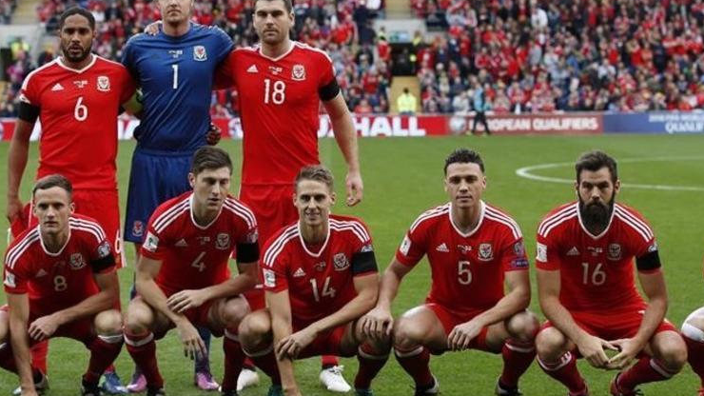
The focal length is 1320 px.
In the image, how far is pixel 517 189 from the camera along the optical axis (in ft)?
62.5

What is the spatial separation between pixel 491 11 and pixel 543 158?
1282 centimetres

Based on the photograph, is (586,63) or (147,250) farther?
(586,63)

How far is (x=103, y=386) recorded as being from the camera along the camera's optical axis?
7.66m

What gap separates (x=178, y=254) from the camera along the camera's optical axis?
727 centimetres

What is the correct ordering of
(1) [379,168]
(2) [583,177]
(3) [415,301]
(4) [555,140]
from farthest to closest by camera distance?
(4) [555,140] → (1) [379,168] → (3) [415,301] → (2) [583,177]

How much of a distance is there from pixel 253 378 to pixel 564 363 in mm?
2003

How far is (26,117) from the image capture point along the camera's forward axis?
25.6 feet

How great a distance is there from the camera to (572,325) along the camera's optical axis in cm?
669

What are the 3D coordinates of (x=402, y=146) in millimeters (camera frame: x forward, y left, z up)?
(28159, -1082, 1107)

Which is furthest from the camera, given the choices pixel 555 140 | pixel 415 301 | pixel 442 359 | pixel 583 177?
pixel 555 140

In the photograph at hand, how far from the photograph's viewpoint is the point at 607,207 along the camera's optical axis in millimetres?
6763

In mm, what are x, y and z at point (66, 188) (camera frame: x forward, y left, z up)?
(6785, 1490, 51)

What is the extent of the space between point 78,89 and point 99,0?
97.6ft

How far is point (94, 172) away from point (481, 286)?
241cm

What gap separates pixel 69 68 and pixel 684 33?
3025 centimetres

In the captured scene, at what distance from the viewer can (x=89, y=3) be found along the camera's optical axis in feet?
120

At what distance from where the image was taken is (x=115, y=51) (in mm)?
34415

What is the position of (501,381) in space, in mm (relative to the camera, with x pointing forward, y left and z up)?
(6950, -778, -953)

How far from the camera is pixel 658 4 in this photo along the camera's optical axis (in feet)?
121

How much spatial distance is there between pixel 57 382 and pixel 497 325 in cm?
272

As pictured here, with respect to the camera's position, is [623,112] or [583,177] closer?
[583,177]

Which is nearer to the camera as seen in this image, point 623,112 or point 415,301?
point 415,301
